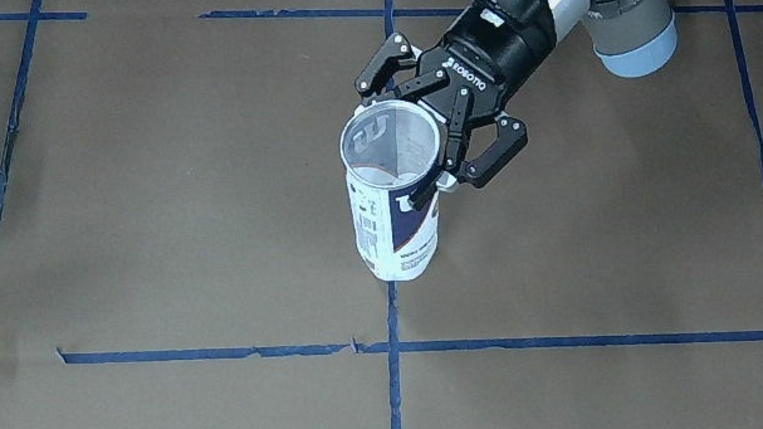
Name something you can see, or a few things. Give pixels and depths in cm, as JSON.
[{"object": "clear tennis ball can", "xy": [390, 146], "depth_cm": 73.8}]
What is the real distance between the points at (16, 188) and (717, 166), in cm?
73.0
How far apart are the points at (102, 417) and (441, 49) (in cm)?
45.3
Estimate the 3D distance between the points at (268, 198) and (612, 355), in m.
0.381
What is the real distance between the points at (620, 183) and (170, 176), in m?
0.471
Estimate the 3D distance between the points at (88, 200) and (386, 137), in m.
0.354
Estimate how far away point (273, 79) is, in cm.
95.8
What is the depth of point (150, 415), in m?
0.799
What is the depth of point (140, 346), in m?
0.826
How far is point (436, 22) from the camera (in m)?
0.994
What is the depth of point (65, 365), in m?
0.814
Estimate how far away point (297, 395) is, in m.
0.810
